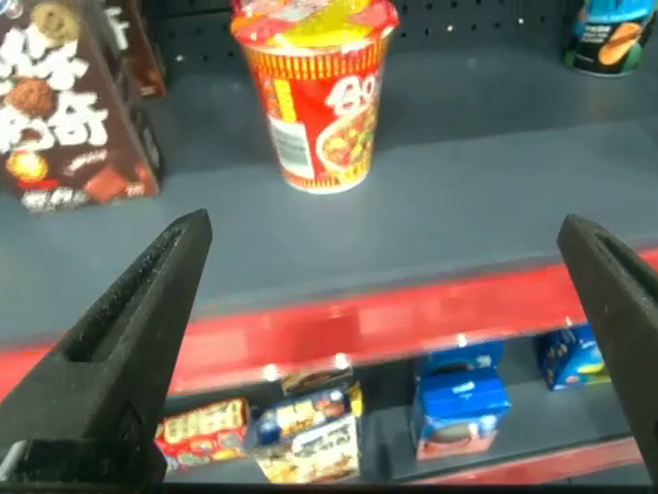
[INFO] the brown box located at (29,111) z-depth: 10 in
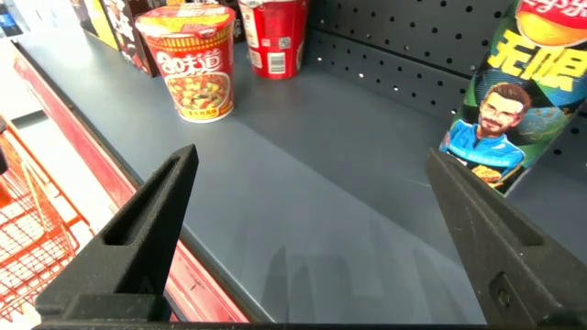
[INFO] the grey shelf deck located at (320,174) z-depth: 11 in
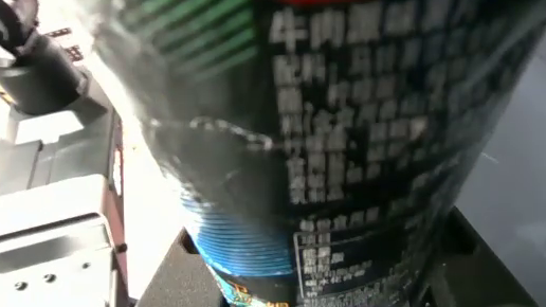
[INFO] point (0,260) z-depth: 13 in
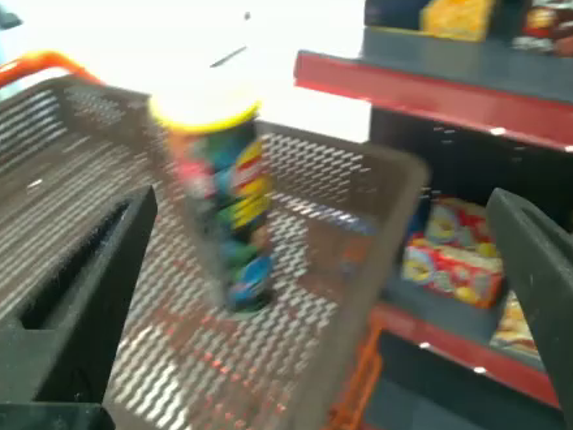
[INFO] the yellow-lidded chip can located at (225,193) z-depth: 11 in
